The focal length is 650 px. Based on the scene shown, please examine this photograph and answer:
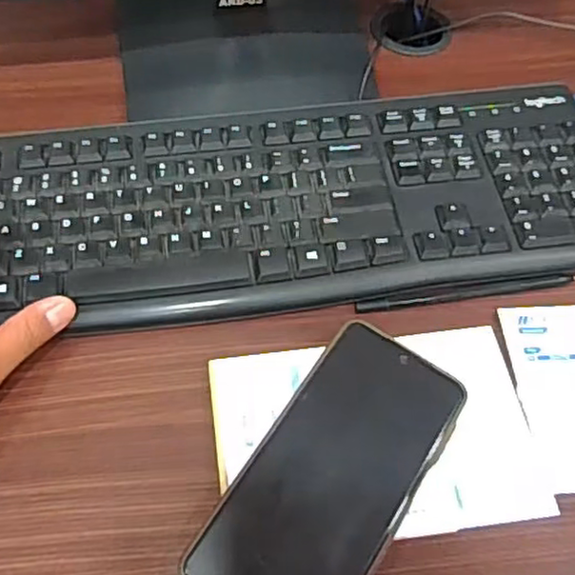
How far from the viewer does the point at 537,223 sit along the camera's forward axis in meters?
0.415

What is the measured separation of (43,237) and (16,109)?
14.5cm

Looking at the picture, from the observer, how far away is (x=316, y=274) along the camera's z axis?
0.393 meters

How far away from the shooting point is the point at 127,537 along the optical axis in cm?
33.1

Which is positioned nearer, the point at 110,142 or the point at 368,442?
the point at 368,442

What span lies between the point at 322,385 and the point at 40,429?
6.18 inches

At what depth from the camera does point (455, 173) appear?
0.434 metres

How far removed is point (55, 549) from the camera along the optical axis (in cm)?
32.7

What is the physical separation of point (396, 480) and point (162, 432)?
12.7 cm

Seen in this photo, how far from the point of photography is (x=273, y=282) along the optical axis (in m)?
0.390

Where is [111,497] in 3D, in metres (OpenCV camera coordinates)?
(-0.092, 0.110, 0.340)

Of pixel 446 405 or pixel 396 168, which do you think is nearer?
pixel 446 405

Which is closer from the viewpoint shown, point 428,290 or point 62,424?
point 62,424

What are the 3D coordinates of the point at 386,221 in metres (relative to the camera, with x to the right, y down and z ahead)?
(0.062, -0.042, 0.410)

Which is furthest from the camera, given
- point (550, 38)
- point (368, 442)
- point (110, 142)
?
point (550, 38)

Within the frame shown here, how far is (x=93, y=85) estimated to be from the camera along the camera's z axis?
19.35 inches

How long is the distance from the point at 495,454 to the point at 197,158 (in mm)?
253

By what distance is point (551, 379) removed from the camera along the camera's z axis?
38.2cm

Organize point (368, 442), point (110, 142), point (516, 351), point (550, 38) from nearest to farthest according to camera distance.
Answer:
point (368, 442) < point (516, 351) < point (110, 142) < point (550, 38)

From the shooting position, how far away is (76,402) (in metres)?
0.363

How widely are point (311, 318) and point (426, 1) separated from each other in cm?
30.9

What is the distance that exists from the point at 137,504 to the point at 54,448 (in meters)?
0.055

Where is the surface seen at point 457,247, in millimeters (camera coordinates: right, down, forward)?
(104, -25, 406)
